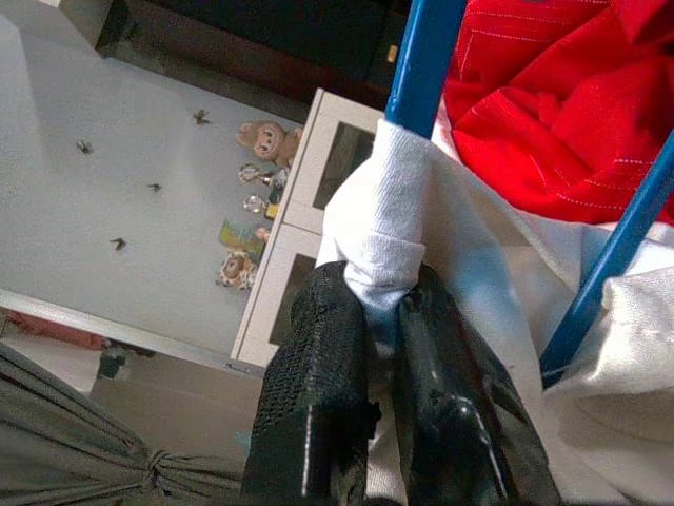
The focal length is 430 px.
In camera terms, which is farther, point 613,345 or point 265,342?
point 265,342

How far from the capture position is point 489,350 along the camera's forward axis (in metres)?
0.069

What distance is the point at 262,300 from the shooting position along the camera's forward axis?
1.059 metres

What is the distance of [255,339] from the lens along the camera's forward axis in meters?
1.054

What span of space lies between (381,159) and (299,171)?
3.365ft

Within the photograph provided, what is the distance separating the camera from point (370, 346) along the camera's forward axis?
75 millimetres

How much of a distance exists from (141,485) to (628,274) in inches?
56.39

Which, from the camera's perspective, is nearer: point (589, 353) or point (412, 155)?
point (412, 155)

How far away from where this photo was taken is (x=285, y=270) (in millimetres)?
1067

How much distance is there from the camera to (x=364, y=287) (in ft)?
0.244

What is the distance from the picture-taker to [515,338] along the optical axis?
0.306 ft

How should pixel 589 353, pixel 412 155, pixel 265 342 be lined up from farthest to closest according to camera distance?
pixel 265 342, pixel 589 353, pixel 412 155

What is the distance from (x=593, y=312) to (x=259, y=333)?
1007 millimetres

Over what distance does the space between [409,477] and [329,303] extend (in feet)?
0.095

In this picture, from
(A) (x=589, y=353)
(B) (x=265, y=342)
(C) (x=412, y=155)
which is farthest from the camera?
(B) (x=265, y=342)

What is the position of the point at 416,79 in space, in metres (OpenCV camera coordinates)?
(0.013, -0.030, 0.073)

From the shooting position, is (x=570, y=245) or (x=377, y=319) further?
(x=570, y=245)

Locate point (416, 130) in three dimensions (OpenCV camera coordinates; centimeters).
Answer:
(1.3, -2.2, 7.5)

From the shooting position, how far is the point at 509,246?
0.104m

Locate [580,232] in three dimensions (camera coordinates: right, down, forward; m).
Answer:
(0.064, -0.005, 0.113)

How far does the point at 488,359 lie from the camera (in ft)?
0.222
